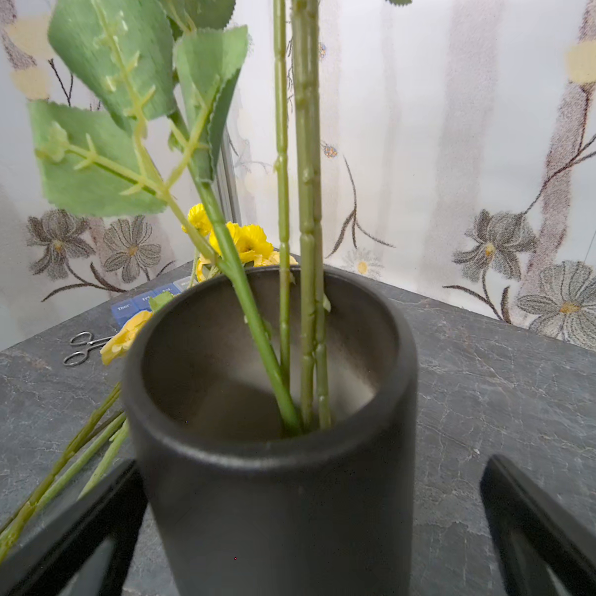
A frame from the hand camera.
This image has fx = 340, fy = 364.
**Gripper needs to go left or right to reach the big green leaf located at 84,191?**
Confirmed: left.

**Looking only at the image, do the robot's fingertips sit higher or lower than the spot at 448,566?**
In the image, the robot's fingertips appear higher than the spot at 448,566.

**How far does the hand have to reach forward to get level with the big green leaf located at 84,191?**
44 millimetres or so.

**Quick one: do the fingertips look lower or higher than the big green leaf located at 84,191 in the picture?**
The fingertips are lower in the picture.

